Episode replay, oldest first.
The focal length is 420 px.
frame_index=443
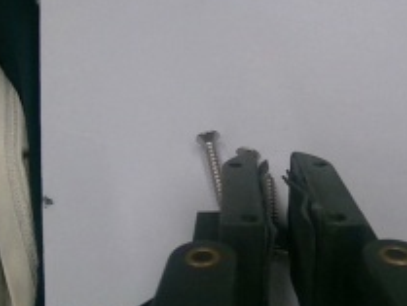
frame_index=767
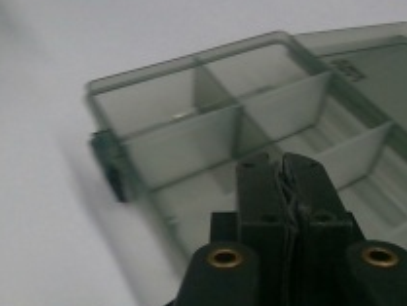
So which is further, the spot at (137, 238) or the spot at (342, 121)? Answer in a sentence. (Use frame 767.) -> My answer is the spot at (342, 121).
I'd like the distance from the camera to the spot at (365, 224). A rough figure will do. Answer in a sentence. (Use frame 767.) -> I'd estimate 9 inches.
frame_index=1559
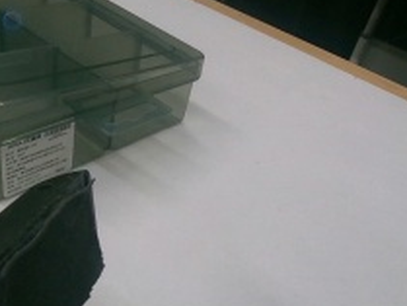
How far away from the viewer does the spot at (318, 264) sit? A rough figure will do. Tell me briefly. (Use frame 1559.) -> Roughly 8 inches from the viewpoint.
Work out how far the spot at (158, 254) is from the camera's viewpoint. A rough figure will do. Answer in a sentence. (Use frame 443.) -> It's roughly 4 inches from the lens.
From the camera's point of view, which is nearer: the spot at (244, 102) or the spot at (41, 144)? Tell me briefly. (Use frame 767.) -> The spot at (244, 102), it seems.
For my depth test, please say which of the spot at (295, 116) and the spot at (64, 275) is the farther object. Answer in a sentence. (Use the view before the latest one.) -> That would be the spot at (295, 116).
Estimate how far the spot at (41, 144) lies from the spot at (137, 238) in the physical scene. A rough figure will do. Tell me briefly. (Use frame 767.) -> Straight line: 3 inches.
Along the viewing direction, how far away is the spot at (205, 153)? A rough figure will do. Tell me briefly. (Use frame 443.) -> 5 inches from the camera.
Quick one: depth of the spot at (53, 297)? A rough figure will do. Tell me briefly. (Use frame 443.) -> Close to 4 inches.
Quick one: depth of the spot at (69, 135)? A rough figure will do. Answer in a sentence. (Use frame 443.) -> The camera is 5 inches from the spot at (69, 135).
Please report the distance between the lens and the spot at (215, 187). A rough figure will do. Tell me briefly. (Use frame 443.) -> Depth: 5 inches.
